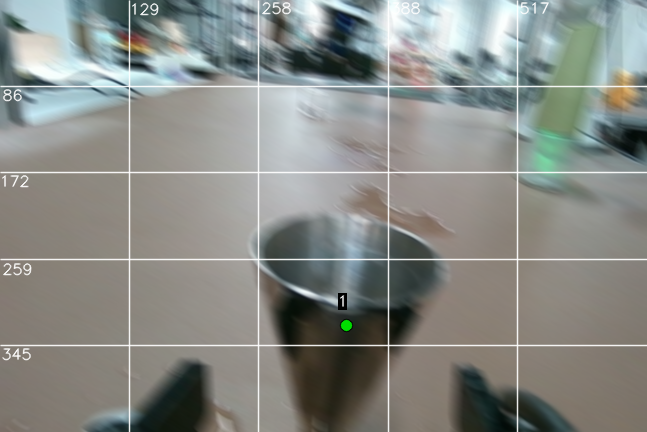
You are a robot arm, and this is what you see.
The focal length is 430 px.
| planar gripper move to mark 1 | 8 mm to the right / 47 mm up |
